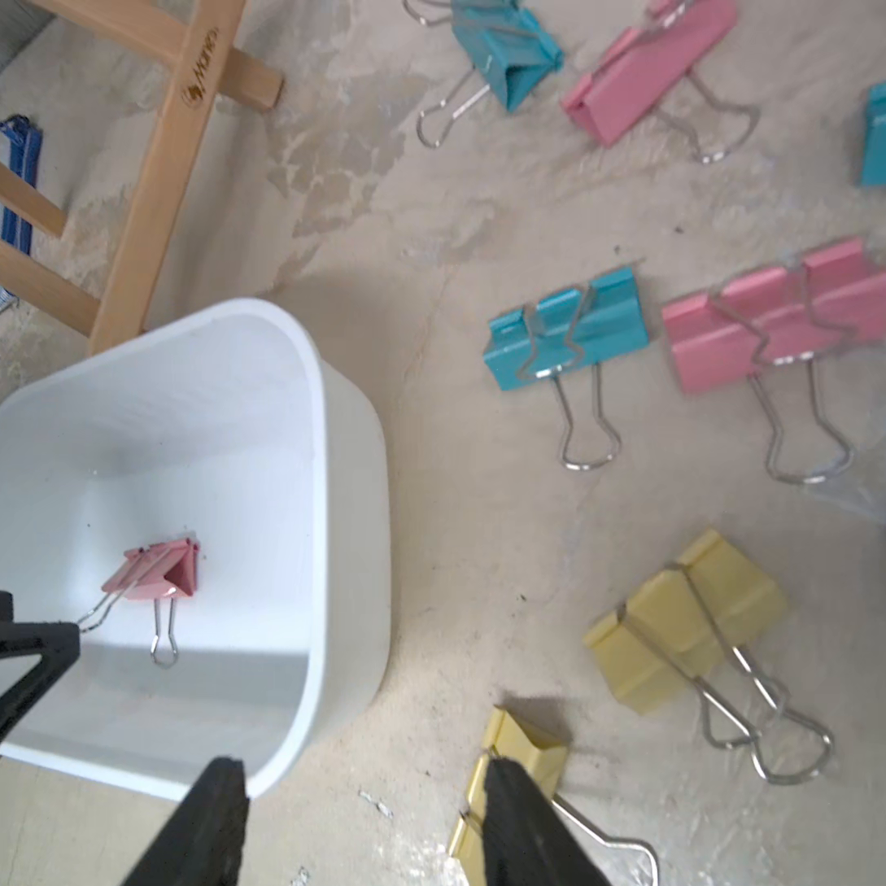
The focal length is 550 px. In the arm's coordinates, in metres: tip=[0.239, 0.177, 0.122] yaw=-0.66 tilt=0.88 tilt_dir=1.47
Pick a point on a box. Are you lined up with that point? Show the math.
Box: at (352, 523)
Spot straight below the gripper: (539, 721)
Offset right in the picture ~ -0.048 m
Offset up in the picture ~ 0.060 m
Picture right, in the arm's axes = (cos(yaw), sin(yaw)) = (cos(-0.66), sin(-0.66)) = (0.790, -0.613)
Picture up, in the arm's axes = (-sin(yaw), cos(yaw)) = (0.613, 0.790)
Move = offset right * picture right + offset up * picture up = -0.048 * (0.790, -0.613) + 0.060 * (0.613, 0.790) = (-0.001, 0.077) m
New position = tip + move = (0.239, 0.177) + (-0.001, 0.077) = (0.238, 0.254) m
Distance to move = sqrt((-0.001)**2 + 0.077**2) = 0.077 m
Lined up (within 0.02 m)? 0.077 >= 0.02, so no
